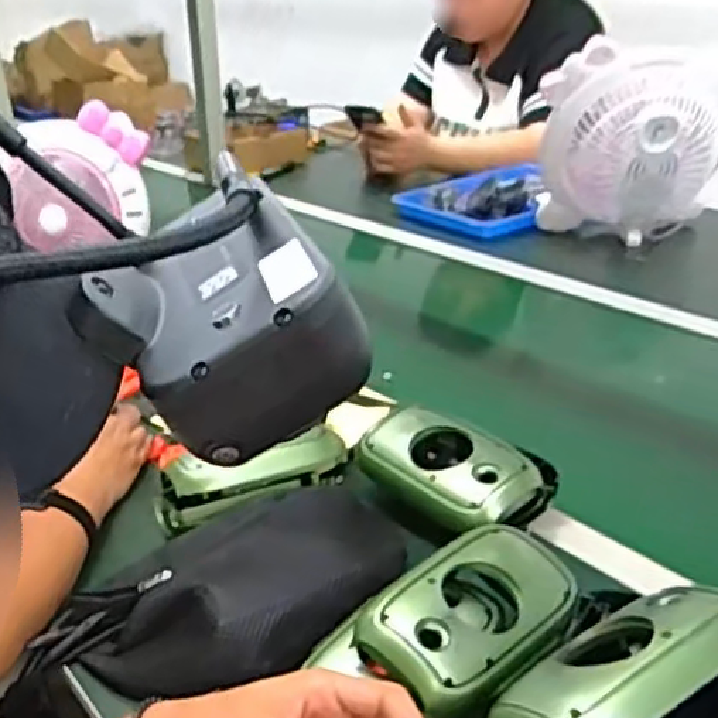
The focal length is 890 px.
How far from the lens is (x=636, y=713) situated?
1.622 feet

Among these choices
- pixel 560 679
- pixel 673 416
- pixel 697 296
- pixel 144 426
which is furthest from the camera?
pixel 673 416

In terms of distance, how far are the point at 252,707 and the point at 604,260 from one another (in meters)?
1.135

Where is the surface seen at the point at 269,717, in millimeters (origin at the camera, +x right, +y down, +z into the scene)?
(-46, 190, 449)

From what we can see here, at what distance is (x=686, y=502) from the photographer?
1.598 meters

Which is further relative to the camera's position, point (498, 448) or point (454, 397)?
point (454, 397)

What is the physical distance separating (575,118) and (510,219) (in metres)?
0.178

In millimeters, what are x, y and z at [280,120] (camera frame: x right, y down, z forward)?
(-191, -517, 2130)

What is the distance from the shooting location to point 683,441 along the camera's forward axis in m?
1.572

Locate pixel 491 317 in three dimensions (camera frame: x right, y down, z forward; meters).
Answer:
(0.269, -0.073, 2.062)

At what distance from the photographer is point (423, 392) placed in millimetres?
2199

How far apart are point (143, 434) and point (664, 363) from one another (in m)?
0.965

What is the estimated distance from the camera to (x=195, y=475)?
0.755 meters

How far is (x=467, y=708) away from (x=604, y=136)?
104.7 centimetres

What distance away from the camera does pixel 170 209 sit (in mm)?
2143

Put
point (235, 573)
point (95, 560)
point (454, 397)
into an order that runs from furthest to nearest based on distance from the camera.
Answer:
1. point (454, 397)
2. point (95, 560)
3. point (235, 573)

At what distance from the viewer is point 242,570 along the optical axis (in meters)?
0.626

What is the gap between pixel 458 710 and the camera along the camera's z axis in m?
0.536

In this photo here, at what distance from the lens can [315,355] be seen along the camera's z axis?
0.191m

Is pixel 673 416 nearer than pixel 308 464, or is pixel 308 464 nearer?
pixel 308 464

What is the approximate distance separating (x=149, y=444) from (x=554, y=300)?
2.871ft

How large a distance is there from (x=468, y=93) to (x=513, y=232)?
23.97 inches

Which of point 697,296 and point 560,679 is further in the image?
point 697,296
